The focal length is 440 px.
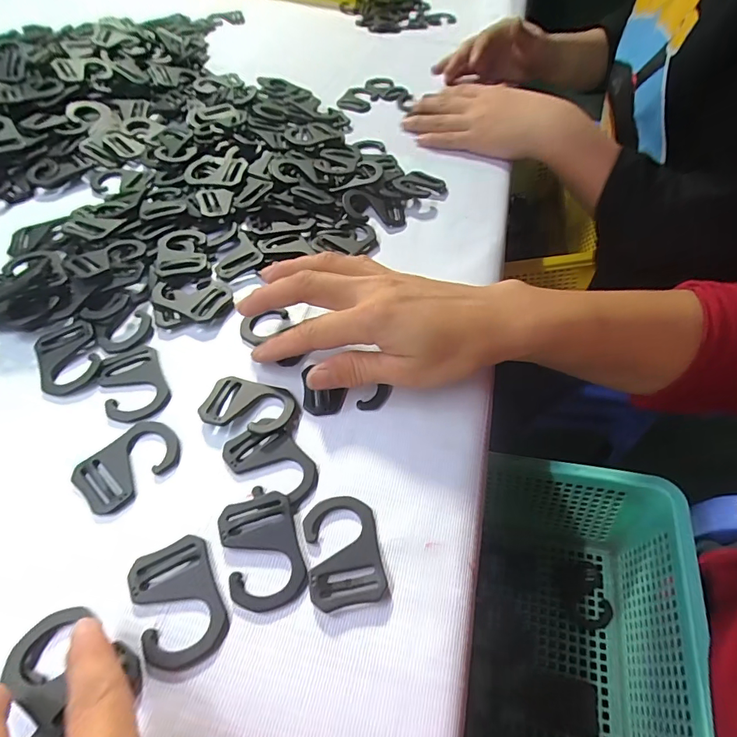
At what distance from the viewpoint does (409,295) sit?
0.233 m

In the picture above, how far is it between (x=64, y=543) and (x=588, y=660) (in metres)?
0.384

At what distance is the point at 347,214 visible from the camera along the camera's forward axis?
13.60 inches

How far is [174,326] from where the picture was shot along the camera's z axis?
0.931 feet

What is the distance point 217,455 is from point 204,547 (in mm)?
48

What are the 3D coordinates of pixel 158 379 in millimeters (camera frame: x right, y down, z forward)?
(-124, 6, 259)

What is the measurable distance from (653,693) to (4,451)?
43.3 cm

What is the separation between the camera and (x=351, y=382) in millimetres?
244

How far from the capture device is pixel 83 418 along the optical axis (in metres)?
0.244

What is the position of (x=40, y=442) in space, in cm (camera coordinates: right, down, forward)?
(-17.7, 4.0, 23.7)

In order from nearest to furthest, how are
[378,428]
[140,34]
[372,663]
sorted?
[372,663] < [378,428] < [140,34]

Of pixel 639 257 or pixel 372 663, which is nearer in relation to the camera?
pixel 372 663

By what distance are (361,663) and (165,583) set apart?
0.093 metres

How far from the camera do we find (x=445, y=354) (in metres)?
0.230

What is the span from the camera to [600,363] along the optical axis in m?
0.270

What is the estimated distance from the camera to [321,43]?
74.5 cm

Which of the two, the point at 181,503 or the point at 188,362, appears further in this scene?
the point at 188,362

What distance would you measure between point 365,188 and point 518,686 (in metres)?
0.420

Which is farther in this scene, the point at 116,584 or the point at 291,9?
the point at 291,9

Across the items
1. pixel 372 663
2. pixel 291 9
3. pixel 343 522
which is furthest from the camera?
pixel 291 9

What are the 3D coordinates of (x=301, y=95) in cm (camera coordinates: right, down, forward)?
(-7.1, -28.8, 46.4)

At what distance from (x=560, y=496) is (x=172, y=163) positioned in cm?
43.9

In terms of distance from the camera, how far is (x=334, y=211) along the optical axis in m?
0.349
